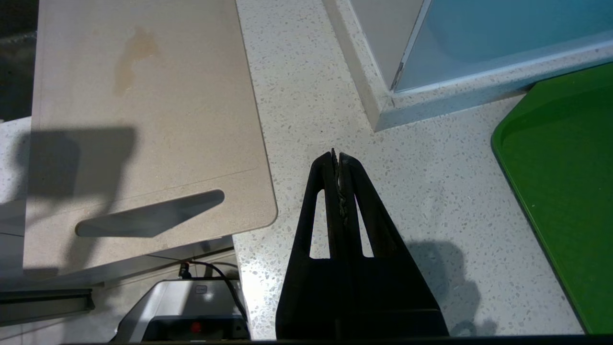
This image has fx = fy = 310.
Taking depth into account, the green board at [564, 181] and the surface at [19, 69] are 93.2 cm apart.
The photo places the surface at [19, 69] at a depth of 61.5 cm.
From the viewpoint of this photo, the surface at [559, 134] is 32.5 cm away.
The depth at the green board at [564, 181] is 30.8 cm.
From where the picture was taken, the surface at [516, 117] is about 31.6 cm away.
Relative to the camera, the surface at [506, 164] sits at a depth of 30.8 cm.
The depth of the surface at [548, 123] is 33.0 cm.
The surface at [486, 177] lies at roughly 31.3 cm from the camera.
